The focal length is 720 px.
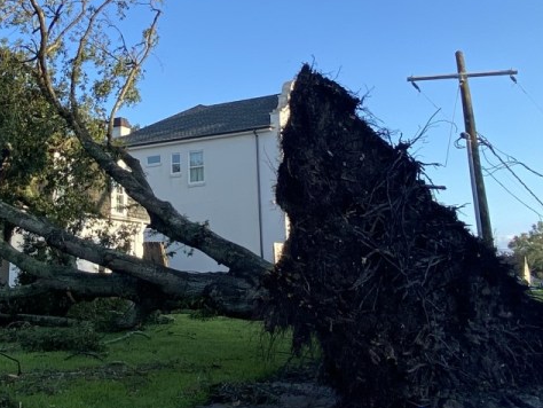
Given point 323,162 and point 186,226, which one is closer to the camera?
point 323,162

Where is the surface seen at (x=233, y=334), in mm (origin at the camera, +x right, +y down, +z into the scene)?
(-782, 2507, 14388)

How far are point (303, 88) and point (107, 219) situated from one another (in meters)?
10.2

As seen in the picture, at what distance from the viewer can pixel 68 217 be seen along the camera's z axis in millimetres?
15614

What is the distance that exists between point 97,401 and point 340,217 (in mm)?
3303

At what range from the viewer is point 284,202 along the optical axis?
7.59 meters

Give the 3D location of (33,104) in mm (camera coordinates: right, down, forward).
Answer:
(-4789, -1978, 13915)

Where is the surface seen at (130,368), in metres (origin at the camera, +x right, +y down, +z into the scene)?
(-1.92, 2.20, 9.81)

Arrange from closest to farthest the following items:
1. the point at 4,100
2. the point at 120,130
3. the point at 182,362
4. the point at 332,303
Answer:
the point at 332,303 < the point at 182,362 < the point at 4,100 < the point at 120,130

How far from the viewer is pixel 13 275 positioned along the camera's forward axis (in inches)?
835

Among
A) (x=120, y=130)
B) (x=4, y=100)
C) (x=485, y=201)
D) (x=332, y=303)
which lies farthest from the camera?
(x=120, y=130)

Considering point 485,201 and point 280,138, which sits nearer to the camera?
point 280,138

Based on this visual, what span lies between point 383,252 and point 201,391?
2.90m

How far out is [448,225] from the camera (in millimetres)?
8495

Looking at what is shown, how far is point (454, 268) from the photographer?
8271 millimetres

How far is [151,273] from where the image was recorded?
423 inches

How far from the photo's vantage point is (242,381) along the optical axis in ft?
31.2

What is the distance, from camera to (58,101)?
13.2m

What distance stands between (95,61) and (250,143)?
15.5 meters

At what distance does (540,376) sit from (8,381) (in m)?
6.49

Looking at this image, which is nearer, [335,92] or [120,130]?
[335,92]

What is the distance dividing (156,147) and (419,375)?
26.1m

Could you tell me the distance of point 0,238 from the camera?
47.2ft
